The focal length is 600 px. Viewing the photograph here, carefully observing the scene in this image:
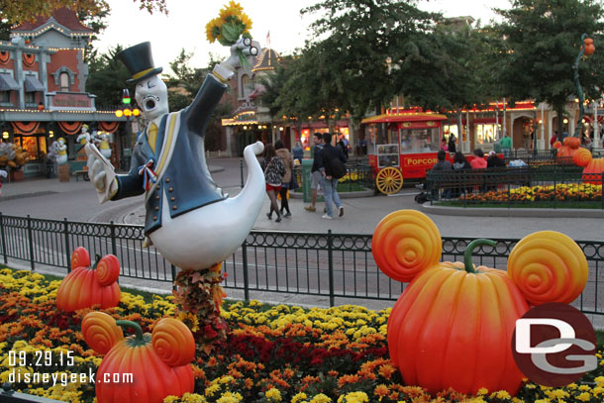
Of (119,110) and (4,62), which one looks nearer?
(119,110)

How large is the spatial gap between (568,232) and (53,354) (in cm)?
902

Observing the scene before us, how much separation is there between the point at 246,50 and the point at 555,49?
916 inches

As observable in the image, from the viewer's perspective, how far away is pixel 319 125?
169 ft

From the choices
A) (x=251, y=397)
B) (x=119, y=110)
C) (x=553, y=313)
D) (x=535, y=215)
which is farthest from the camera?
(x=119, y=110)

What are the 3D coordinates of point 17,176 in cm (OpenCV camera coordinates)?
(-1486, -129, 3152)

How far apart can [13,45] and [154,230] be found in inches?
1293

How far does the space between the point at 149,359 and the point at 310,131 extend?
159ft

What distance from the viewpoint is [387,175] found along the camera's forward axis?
1820 cm

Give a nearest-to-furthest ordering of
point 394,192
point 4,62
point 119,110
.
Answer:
point 394,192
point 119,110
point 4,62

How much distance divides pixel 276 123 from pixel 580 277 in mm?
48186

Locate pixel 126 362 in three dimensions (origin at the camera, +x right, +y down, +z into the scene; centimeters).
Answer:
(-118, 108, 404)

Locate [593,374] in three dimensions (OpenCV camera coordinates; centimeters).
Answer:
(218, 130, 452)

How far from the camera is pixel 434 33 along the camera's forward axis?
2442cm

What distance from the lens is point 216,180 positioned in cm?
2773

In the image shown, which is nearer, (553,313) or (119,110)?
(553,313)

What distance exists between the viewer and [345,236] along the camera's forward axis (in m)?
6.88

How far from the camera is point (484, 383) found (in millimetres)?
3893

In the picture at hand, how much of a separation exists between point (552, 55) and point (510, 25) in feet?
7.74

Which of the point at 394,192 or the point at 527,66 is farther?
the point at 527,66

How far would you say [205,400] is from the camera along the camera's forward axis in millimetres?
4148

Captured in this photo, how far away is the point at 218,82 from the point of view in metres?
5.02

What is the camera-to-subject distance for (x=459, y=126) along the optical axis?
41844mm
